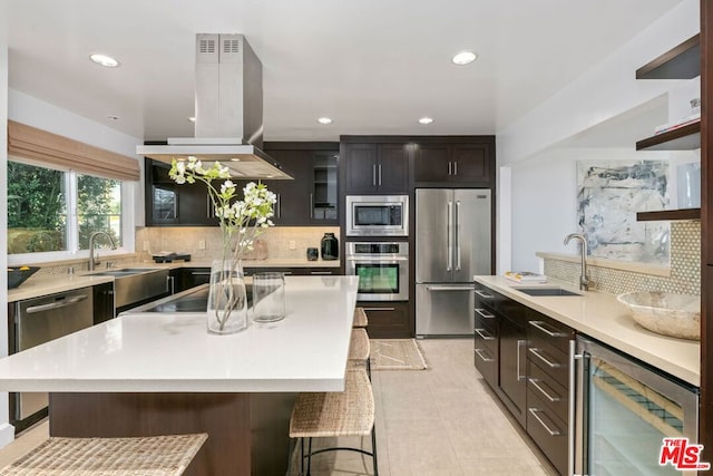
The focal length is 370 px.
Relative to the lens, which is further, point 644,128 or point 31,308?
point 644,128

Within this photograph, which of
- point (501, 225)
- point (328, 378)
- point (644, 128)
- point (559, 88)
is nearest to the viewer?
point (328, 378)

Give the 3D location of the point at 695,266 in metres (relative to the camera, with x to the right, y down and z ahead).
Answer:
(1.62, 0.14, 1.77)

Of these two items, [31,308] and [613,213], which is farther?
[613,213]

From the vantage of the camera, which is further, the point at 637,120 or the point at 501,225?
the point at 501,225

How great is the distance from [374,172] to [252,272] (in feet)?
6.12

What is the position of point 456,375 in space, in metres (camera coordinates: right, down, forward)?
(0.90, 1.23, 3.32)

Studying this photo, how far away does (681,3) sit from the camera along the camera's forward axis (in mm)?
1793

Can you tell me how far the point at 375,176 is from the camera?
4.43 meters

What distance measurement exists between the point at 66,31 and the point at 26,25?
179mm

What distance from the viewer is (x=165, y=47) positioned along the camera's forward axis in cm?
222

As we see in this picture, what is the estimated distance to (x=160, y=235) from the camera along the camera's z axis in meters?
4.87

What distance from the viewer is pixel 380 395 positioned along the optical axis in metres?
2.92

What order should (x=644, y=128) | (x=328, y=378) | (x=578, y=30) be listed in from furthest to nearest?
1. (x=644, y=128)
2. (x=578, y=30)
3. (x=328, y=378)

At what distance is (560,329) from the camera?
1.84 m

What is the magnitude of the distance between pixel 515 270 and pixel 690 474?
13.9ft

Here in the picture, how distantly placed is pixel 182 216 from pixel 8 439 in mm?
2806

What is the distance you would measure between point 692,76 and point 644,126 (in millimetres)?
2214

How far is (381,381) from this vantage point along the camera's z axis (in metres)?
3.17

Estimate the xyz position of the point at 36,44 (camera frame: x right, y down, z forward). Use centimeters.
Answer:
(-190, -115, 219)

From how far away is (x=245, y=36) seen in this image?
2.10 meters

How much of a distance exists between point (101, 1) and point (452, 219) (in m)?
3.61

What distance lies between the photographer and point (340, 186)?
4473 mm
